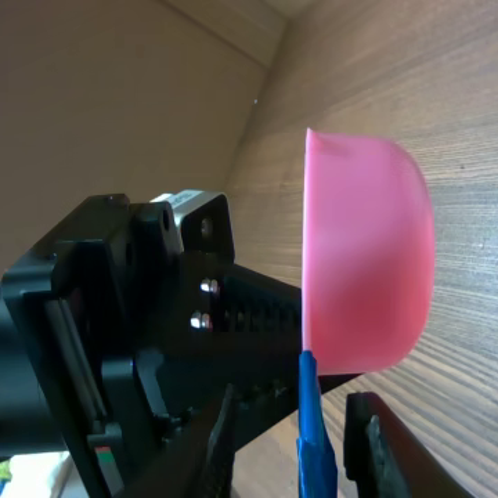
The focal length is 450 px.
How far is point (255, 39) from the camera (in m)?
0.847
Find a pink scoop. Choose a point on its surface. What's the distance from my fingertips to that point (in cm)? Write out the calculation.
Where the fingertips would meet: at (296, 412), depth: about 9.5 cm
Pink scoop: at (367, 244), depth: about 11.4 cm
Forward = object depth - fingertip depth = 11.4 - 9.5 = 1.9 cm
Right of the fingertips: about 1.8 cm
Down from the fingertips: about -3.6 cm
Total distance = sqrt(forward^2 + right^2 + down^2) = sqrt(1.9^2 + 1.8^2 + (-3.6)^2) = 4.5 cm
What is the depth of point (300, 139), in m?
0.633
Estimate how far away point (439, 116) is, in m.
0.402
